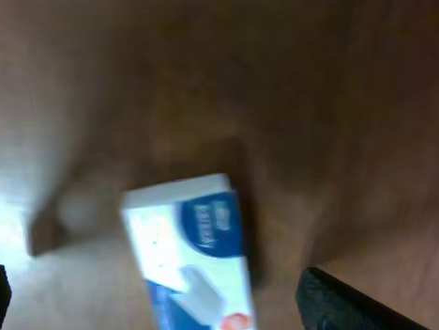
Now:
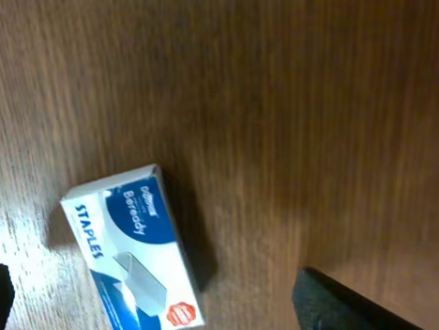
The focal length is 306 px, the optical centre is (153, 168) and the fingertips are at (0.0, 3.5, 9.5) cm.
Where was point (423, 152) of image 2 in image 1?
out of view
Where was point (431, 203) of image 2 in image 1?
out of view
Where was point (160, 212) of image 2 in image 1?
[233, 228]
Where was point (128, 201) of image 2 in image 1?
[200, 215]
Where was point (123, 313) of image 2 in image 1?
[175, 321]
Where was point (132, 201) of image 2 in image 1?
[205, 216]
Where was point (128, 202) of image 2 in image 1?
[198, 216]
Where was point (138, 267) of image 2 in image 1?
[199, 280]
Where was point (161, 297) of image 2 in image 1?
[219, 308]
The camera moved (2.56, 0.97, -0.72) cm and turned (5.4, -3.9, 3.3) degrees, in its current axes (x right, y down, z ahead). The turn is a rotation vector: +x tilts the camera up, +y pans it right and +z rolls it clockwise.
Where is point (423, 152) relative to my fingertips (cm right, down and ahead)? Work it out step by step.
In image 1: out of view, so can't triangulate
Depth ≈ 9.0 cm
Right of the camera = (x - centre x) * depth / focal length = (423 - 153) * 9.0 / 306 = 7.9 cm
Down from the camera = (y - centre y) * depth / focal length = (152 - 168) * 9.0 / 306 = -0.5 cm
Offset = (right, down, depth) - fingertips = (7.9, -0.5, 9.0) - (0.0, 3.5, 9.5) = (7.9, -4.0, -0.5) cm
Is that point where the fingertips would close? no
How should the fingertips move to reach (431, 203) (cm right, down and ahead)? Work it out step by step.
In image 1: out of view, so can't triangulate
Depth ≈ 9.4 cm
Right of the camera ≈ 8.7 cm
Down from the camera ≈ 1.1 cm
Offset = (right, down, depth) - fingertips = (8.7, 1.1, 9.4) - (0.0, 3.5, 9.5) = (8.7, -2.4, -0.1) cm
Is that point where the fingertips would close? no
